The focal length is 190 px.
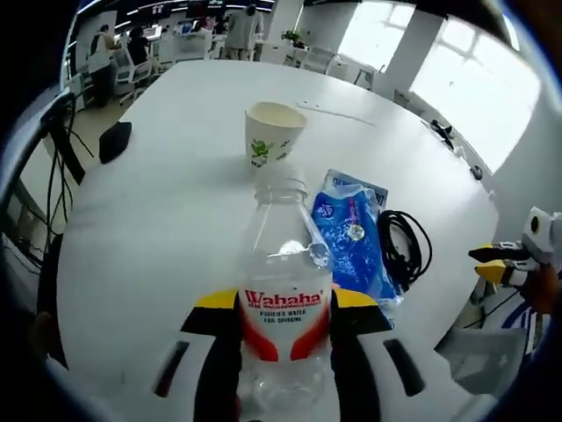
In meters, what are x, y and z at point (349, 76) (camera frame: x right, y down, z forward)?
(1.287, -2.710, 2.908)

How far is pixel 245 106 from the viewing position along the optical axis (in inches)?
13.97

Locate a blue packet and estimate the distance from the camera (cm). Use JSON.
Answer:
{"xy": [351, 242], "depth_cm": 18.8}

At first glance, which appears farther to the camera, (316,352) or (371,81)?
(371,81)

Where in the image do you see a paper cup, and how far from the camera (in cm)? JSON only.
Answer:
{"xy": [274, 134], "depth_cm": 18.6}

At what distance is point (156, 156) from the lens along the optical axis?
0.713 ft

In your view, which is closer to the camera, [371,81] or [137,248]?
[137,248]

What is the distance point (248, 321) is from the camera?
0.282ft

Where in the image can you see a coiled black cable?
(404, 246)

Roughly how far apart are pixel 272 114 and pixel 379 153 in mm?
297

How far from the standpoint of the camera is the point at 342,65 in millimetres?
2490

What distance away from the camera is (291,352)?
0.08 meters

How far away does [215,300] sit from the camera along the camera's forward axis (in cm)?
9.0

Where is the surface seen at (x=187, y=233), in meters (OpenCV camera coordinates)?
(-0.103, 0.024, 0.171)

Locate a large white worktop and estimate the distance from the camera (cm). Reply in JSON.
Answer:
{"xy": [167, 176], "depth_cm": 20.3}

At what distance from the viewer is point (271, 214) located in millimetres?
103

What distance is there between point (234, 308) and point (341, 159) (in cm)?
30.0

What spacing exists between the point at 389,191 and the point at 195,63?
92.4 cm

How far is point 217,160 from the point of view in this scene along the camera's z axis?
24.0cm

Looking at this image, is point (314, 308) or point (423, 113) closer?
point (314, 308)

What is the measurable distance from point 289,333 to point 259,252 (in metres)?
0.05
